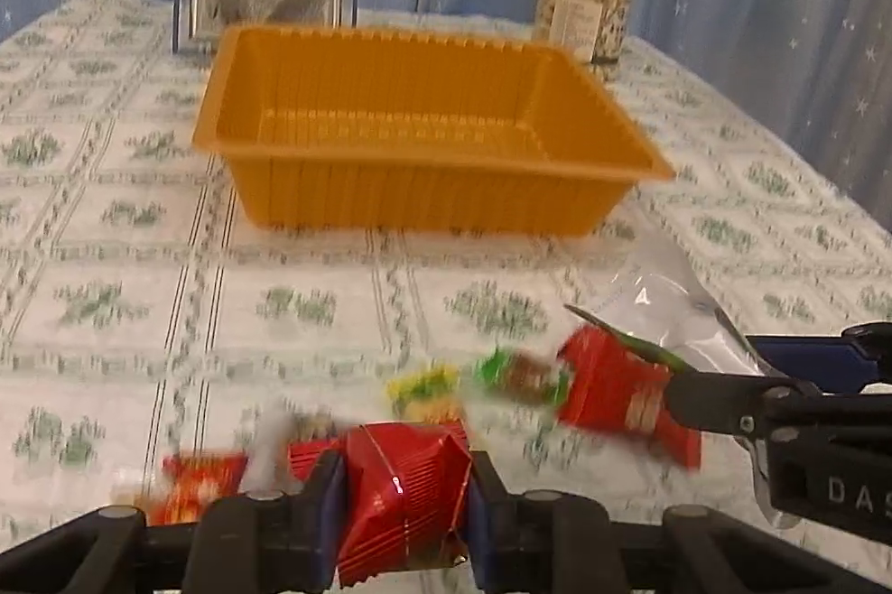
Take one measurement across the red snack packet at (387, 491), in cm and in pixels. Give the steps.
Physical size: about 3.1 cm
Endpoints: (371, 424), (406, 568)
Apparent size = sqrt((406 - 371)^2 + (568 - 424)^2) = 148 px
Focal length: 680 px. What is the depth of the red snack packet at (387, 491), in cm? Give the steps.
Depth = focal length * physical size / apparent size = 680 * 3.1 / 148 = 14.2 cm
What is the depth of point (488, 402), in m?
0.296
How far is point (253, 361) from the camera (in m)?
0.297
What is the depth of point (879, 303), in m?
0.402
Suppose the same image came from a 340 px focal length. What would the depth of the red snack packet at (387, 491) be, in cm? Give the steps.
Depth = focal length * physical size / apparent size = 340 * 3.1 / 148 = 7.1 cm
